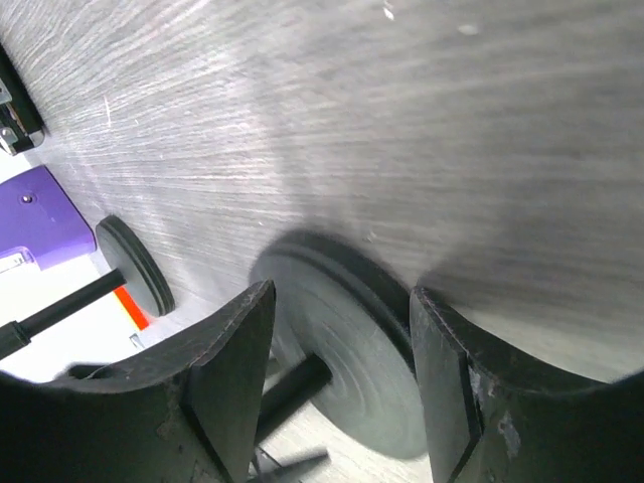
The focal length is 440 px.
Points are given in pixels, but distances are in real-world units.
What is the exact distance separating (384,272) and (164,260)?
0.259 metres

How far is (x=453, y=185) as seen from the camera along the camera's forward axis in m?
0.114

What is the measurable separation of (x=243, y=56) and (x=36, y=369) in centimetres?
76.9

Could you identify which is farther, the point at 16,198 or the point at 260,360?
the point at 16,198

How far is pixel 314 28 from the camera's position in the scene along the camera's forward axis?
0.400 feet

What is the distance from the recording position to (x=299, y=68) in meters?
0.135

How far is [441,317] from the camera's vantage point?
0.345ft

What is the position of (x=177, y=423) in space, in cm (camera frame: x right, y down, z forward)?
(-2.2, 2.8, 6.7)

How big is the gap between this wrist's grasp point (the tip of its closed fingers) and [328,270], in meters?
0.018

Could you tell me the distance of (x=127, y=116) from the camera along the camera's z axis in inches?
10.25

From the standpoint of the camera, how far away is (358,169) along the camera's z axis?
138 millimetres

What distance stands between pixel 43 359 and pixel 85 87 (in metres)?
0.609

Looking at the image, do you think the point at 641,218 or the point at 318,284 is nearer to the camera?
the point at 641,218

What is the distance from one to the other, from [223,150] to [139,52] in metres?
0.064

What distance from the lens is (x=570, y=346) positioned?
0.112m

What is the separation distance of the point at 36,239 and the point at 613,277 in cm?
56.7

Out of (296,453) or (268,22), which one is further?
(296,453)

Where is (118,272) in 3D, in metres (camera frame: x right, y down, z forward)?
(-0.191, 0.029, 0.421)

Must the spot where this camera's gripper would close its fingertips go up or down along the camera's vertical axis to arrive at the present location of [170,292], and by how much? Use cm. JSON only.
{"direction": "down", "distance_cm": 2.9}

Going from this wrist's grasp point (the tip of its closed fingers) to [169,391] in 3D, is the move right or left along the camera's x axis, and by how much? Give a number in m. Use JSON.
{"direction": "left", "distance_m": 0.028}

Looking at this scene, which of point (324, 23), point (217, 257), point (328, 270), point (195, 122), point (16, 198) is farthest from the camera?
point (16, 198)

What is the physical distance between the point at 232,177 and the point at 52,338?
690mm

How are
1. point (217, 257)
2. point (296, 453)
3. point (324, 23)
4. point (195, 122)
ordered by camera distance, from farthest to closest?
point (296, 453) → point (217, 257) → point (195, 122) → point (324, 23)

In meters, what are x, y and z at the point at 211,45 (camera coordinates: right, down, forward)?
(-0.040, -0.072, 0.163)

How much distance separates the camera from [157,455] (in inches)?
2.48

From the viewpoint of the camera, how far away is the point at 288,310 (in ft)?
0.672

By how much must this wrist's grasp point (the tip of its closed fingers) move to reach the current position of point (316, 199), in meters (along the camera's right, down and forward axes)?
(-0.008, -0.033, 0.014)
